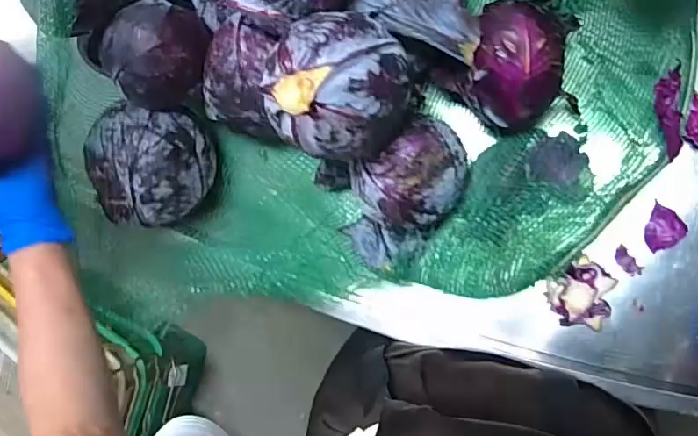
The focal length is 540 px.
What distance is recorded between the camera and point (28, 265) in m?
0.41

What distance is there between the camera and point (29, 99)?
0.42 meters

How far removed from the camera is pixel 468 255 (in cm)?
52.5

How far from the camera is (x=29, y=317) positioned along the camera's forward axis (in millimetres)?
390

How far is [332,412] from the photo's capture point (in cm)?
45.7

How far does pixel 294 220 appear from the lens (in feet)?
1.87

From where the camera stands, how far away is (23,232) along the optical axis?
0.43 metres

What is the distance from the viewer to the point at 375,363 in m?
0.49

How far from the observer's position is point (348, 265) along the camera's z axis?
549 mm
